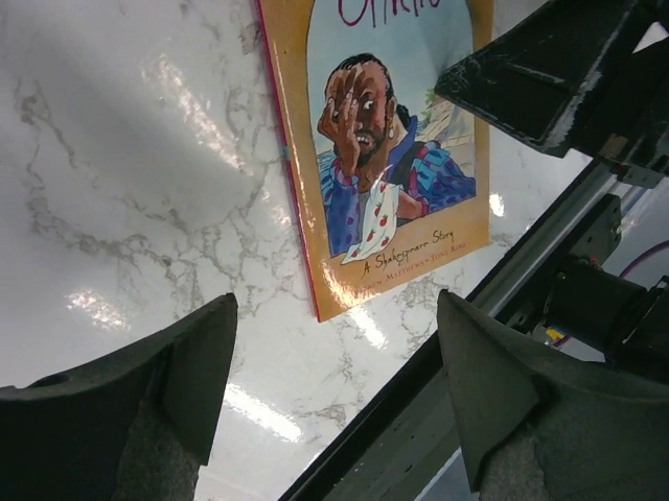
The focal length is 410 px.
Operator: Is the distance from the camera to the point at (x=248, y=54) greater than the distance to the point at (x=381, y=232)?
Robot: no
Operator: the depth at the point at (x=347, y=110)?
Robot: 7.5 inches
Operator: Does the point at (x=396, y=205) or the point at (x=121, y=461) sit farther from the camera?
Robot: the point at (x=396, y=205)
Operator: Which sits in front relative to the camera, the point at (x=58, y=480) or the point at (x=638, y=18)?
Robot: the point at (x=58, y=480)
Operator: What is the distance between the point at (x=638, y=18) and the point at (x=121, y=461), measured point to point?
Robot: 7.8 inches
Operator: What distance is there between the point at (x=396, y=205) and the point at (x=248, y=54)?
Robot: 4.3 inches
